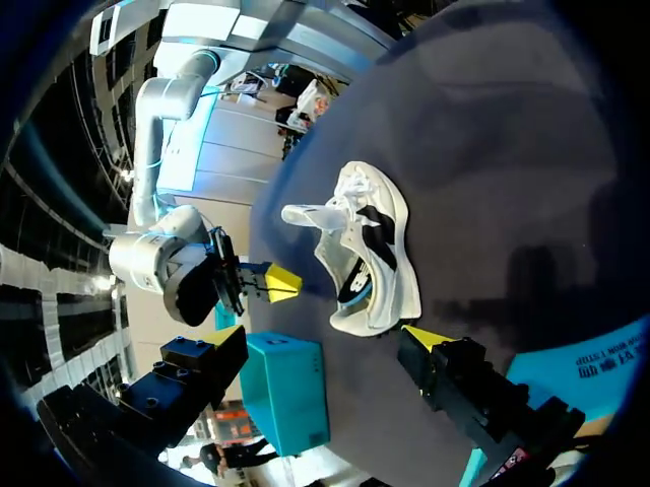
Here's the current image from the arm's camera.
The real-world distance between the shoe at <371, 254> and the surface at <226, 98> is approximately 335.5cm.
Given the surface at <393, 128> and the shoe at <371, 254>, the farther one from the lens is the surface at <393, 128>.
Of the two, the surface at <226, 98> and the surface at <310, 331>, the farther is the surface at <226, 98>.
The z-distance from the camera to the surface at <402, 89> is 31.1cm.
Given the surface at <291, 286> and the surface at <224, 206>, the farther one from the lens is the surface at <224, 206>.
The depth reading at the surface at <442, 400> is 5.7cm.
